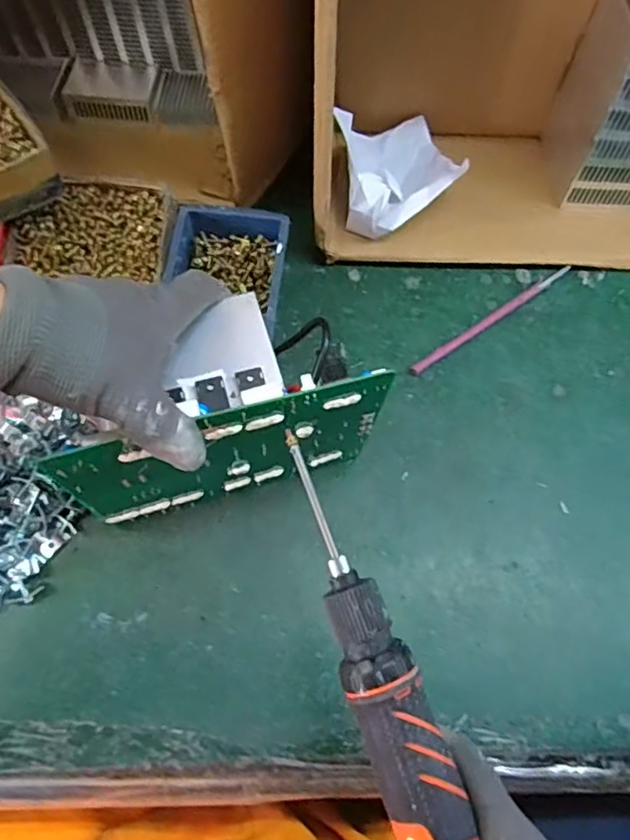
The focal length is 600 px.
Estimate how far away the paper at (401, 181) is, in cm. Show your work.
Edges: (347, 169), (469, 169)
True size ~ 11.3 cm
Size in pixels = 469 - 347 = 122 px
Distance from the camera = focal length * true size / size in pixels = 600 * 11.3 / 122 = 55.6 cm
